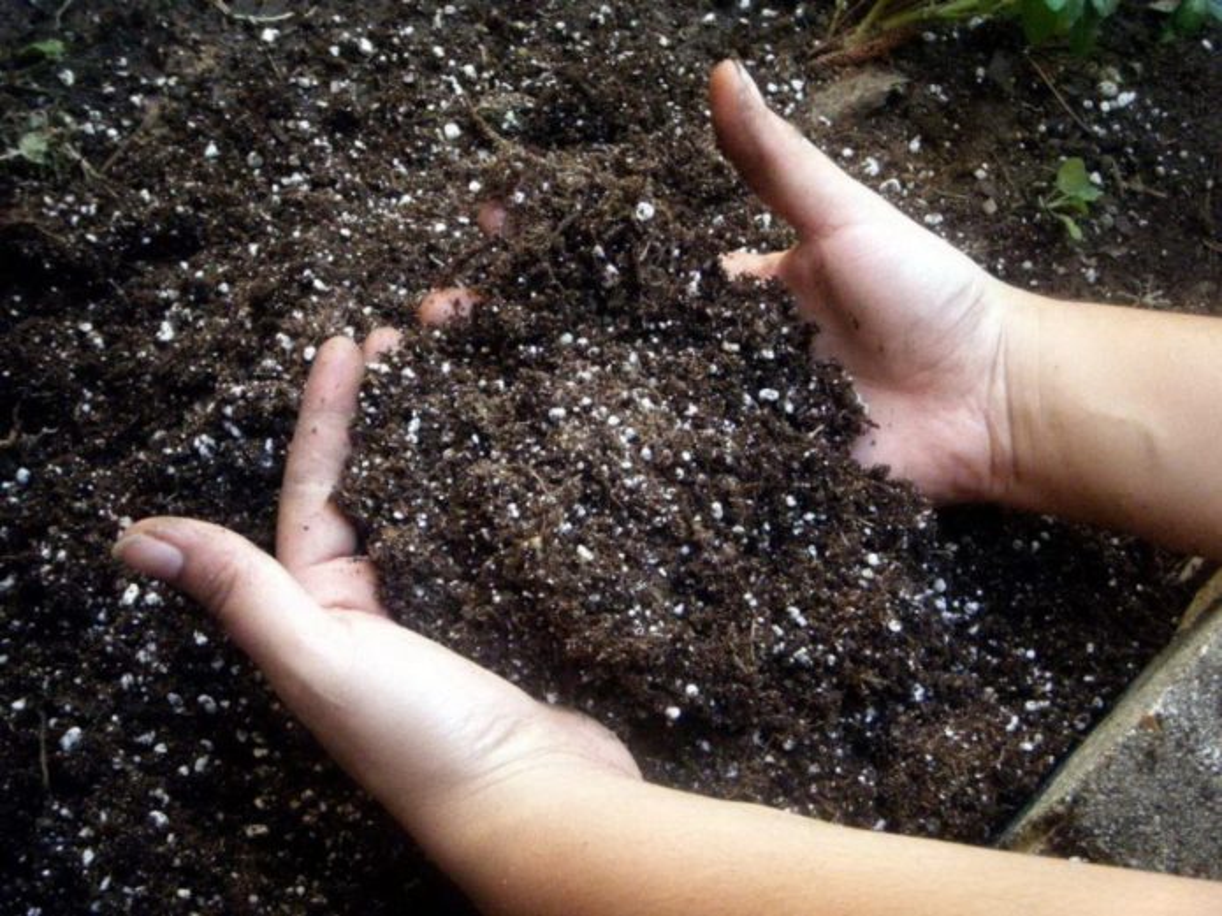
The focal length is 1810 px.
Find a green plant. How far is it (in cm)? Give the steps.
Position in the image: (1071, 196)
Edge pixels: (1069, 236), (1076, 157)
Size in pixels = sqrt((1076 - 1069)^2 + (236 - 157)^2) = 79 px
Real size ≈ 4.0 cm
Depth = focal length * real size / size in pixels = 1810 * 4.0 / 79 = 91.6 cm
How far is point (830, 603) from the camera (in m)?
0.781
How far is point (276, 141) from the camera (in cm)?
87.8
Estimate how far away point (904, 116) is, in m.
0.930
